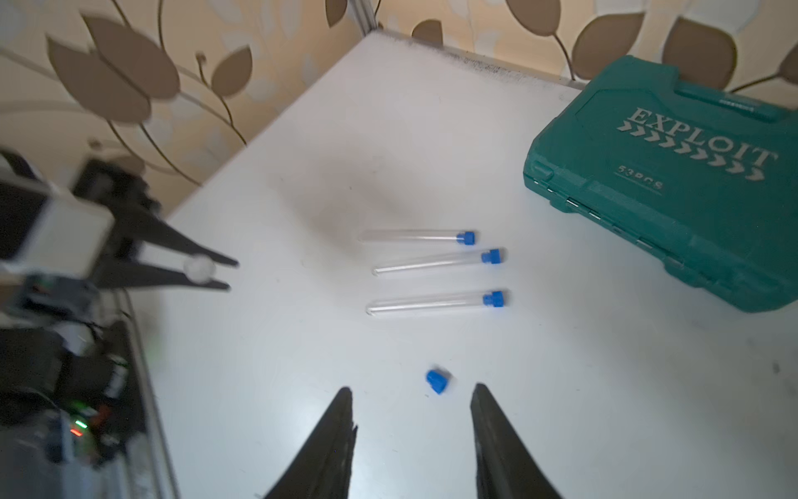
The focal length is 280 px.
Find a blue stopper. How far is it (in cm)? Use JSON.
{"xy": [494, 298], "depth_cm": 31.4}
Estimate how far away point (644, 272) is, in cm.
29.0
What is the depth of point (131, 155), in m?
0.529
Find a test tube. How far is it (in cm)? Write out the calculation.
Location: (491, 255)
Edge pixels: (373, 268), (500, 255)
Size in pixels = √((500 - 373)² + (268 - 255)²) = 128 px
Actual size ≈ 16.6 cm
Distance = focal length · actual size / size in pixels = 280 · 16.6 / 128 = 36.3 cm
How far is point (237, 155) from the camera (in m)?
0.605
